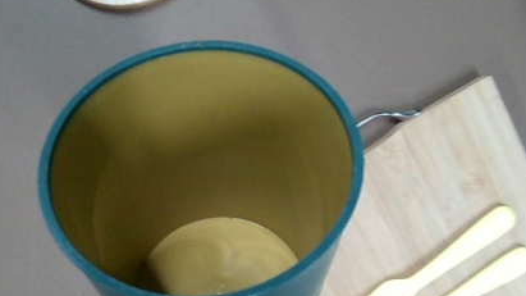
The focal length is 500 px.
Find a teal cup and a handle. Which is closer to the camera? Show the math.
Teal cup: pixel (202, 167), depth ≈ 19.2 cm
Handle: pixel (501, 218), depth ≈ 41.0 cm
Compare the depths: 19.2 < 41.0
Answer: teal cup
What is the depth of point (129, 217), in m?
0.185
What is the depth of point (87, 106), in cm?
14.0
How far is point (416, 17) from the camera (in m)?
0.401
